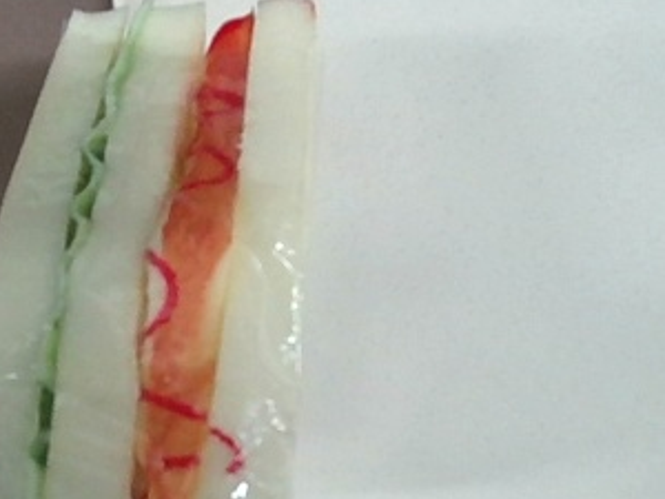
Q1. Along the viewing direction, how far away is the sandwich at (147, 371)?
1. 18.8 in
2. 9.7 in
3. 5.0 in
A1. 3. 5.0 in

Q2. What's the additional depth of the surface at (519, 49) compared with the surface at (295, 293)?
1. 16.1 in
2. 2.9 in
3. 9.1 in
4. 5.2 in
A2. 4. 5.2 in

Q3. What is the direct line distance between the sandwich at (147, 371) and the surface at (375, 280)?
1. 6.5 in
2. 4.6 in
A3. 1. 6.5 in

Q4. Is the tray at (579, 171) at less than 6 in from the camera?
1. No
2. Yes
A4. 1. No

